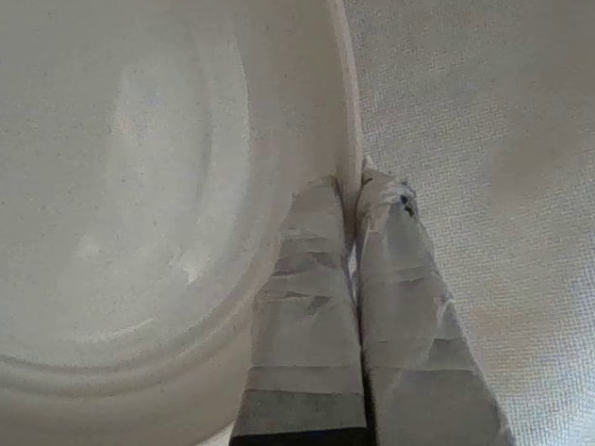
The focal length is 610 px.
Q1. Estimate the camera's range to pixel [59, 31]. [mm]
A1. 197

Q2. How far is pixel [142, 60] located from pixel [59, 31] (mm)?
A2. 34

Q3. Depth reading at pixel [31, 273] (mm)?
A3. 207

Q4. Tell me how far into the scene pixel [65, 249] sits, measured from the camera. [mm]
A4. 205

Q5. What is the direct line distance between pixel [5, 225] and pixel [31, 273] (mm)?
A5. 19

